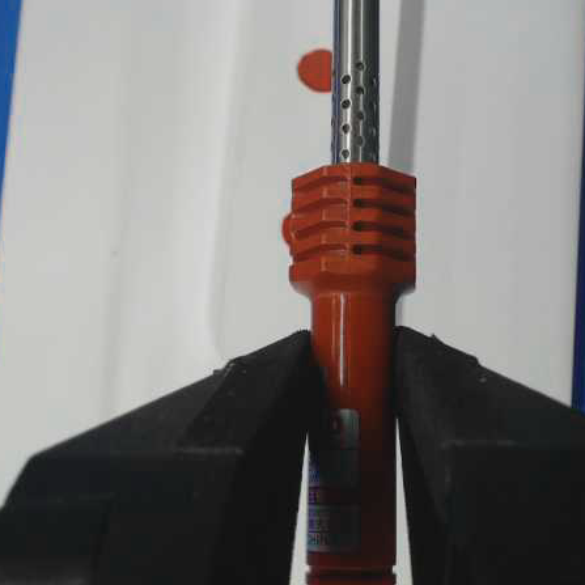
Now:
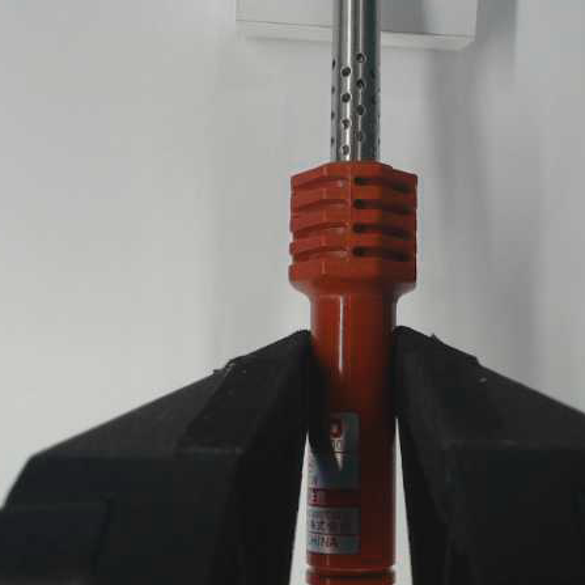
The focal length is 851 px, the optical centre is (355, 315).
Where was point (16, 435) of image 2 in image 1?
out of view
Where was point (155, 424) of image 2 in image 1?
on the gripper
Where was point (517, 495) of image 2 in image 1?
on the gripper
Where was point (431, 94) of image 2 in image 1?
hidden
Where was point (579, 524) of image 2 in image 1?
on the gripper
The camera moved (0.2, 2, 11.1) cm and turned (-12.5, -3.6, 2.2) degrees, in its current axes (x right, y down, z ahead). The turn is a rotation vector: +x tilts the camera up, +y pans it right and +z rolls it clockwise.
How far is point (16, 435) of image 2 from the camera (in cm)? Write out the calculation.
Match in image 1: out of view, so can't triangulate
Depth ≈ 21.3 cm
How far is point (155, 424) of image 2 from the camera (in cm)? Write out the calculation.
Match in image 1: it moves with the camera, so can't triangulate
Depth ≈ 9.4 cm
